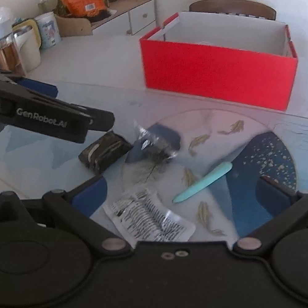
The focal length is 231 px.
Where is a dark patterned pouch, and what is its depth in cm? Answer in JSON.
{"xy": [104, 151], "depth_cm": 29.8}
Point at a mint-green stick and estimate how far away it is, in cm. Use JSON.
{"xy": [203, 186], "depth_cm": 28.5}
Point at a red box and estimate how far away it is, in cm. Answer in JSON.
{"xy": [218, 74], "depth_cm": 39.3}
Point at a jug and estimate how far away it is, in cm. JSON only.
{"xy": [24, 49], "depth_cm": 54.4}
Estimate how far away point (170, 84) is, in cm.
44.3
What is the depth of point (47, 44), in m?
0.727
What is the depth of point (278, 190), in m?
0.102
